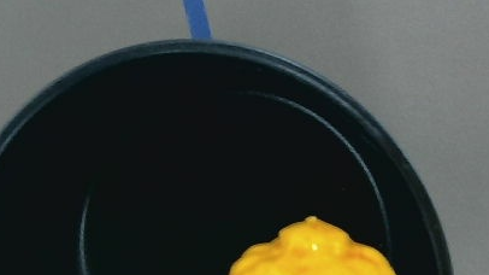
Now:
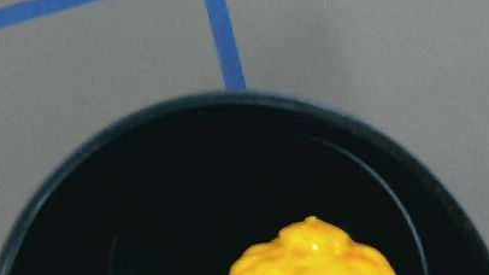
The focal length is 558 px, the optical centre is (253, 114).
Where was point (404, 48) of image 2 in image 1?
[367, 12]
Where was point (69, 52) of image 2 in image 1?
[44, 18]
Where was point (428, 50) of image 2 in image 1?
[391, 13]
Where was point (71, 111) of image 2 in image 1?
[46, 75]
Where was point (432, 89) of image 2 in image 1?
[395, 52]
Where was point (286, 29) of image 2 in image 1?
out of view
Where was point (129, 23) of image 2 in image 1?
out of view
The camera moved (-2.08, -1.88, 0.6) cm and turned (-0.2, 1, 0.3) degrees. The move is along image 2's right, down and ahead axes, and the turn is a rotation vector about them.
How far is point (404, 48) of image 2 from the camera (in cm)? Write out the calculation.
In image 1: (367, 12)
Lens distortion: small
Without the rotation = (367, 12) rotated by (0.2, -1, -0.3) degrees = (356, 10)
Parallax in x = 356 - 404 = -48 px
Pixels from centre = 356 - 253 = 103 px
Depth = (focal length · move right - pixels from centre · move ahead) / parallax = (558 · (-2.08) - 103 · 0.6) / (-48) = (-1160.64 - 61.8) / (-48) = -1222.44 / (-48) = 25.5 cm
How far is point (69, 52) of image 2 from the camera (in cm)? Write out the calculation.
In image 1: (44, 18)
Lens distortion: small
Without the rotation = (44, 18) rotated by (0.2, -1, -0.3) degrees = (32, 16)
Parallax in x = 32 - 69 = -37 px
Pixels from centre = 32 - 253 = -221 px
Depth = (focal length · move right - pixels from centre · move ahead) / parallax = (558 · (-2.08) - (-221) · 0.6) / (-37) = (-1160.64 - (-132.6)) / (-37) = -1028.04 / (-37) = 27.8 cm
